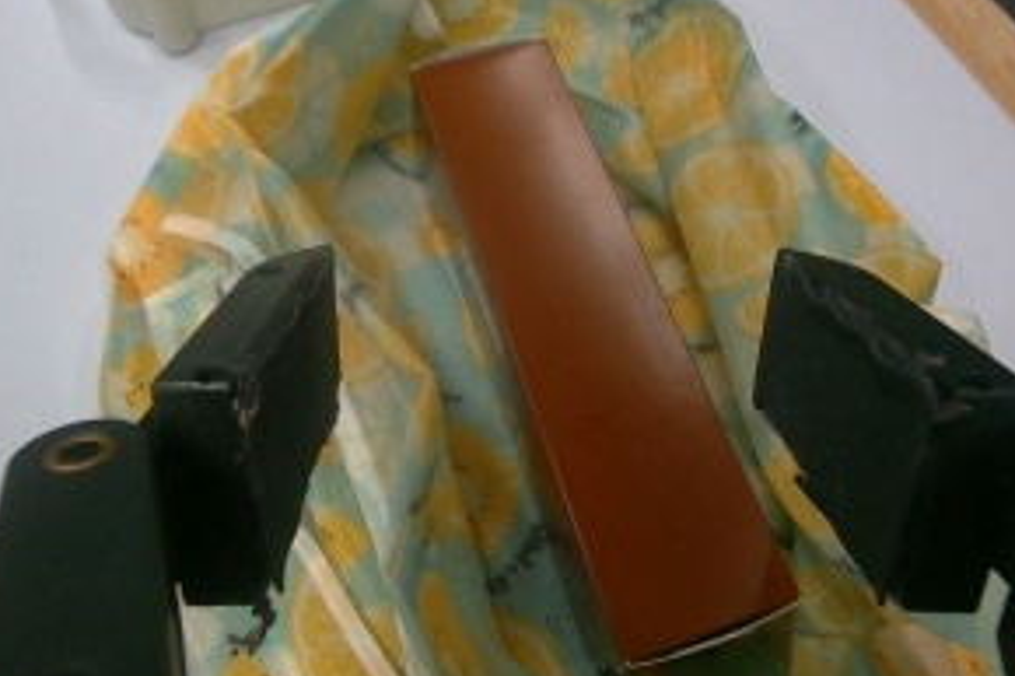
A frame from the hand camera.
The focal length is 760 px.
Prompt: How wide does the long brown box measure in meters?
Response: 0.047

